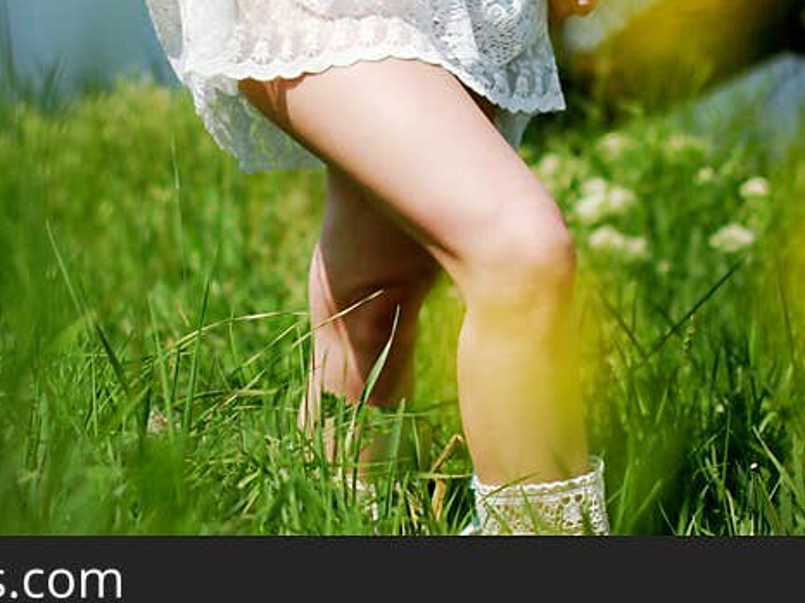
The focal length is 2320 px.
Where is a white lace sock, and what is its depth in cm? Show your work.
Pixel: (543, 505)
Endpoints: (477, 512), (605, 500)
Apparent size = √((605 − 477)² + (512 − 500)²) = 129 px
Physical size ≈ 13.5 cm
Distance from the camera = focal length × physical size / apparent size = 2320 × 13.5 / 129 = 242.8 cm
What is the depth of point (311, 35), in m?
2.500
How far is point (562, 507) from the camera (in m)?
2.443
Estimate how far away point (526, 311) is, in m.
2.381
